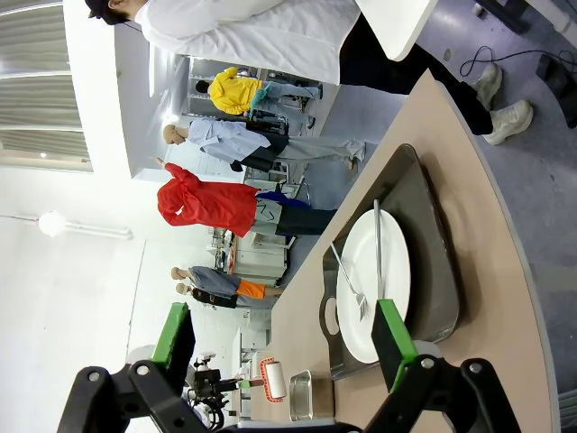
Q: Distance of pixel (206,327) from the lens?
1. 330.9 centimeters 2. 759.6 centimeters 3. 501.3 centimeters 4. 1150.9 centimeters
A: 3. 501.3 centimeters
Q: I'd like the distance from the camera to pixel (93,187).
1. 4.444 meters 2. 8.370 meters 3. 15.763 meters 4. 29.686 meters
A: 1. 4.444 meters
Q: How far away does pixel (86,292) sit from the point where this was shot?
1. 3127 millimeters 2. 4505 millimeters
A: 2. 4505 millimeters
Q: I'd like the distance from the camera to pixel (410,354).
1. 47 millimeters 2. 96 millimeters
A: 2. 96 millimeters
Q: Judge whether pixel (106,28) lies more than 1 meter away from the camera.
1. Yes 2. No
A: 1. Yes
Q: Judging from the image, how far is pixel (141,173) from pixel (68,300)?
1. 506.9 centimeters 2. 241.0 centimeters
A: 2. 241.0 centimeters
